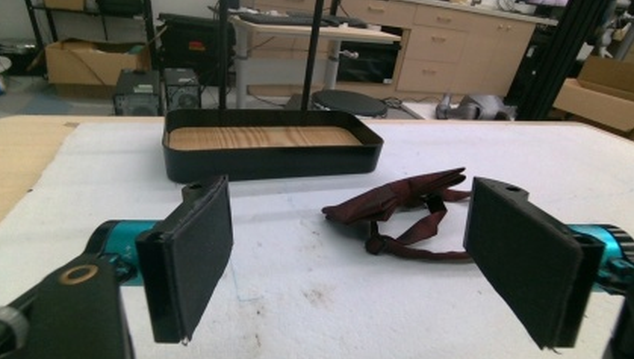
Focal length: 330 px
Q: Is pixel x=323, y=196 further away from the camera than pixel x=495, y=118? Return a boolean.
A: false
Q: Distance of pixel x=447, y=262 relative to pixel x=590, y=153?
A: roughly 0.402 m
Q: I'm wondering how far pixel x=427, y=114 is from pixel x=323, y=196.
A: roughly 2.629 m
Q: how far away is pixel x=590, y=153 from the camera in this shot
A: roughly 0.471 m
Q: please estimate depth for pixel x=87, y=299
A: roughly 0.052 m
